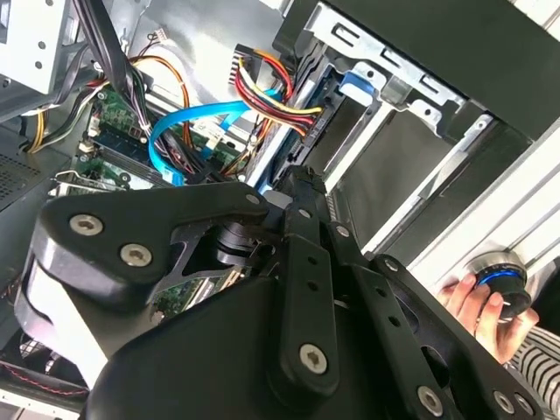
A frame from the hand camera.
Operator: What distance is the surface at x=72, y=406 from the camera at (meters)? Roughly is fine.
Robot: about 0.31 m
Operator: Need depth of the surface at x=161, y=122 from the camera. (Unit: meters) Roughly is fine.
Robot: about 0.20 m
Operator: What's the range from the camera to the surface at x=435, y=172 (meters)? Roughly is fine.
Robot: about 0.18 m
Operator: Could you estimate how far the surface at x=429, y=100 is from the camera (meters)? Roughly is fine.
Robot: about 0.17 m
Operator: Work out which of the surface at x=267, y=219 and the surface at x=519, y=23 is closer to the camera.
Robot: the surface at x=267, y=219
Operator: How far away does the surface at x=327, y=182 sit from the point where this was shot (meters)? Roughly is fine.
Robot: about 0.20 m
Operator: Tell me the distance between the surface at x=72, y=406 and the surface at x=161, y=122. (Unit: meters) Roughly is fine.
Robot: about 0.28 m
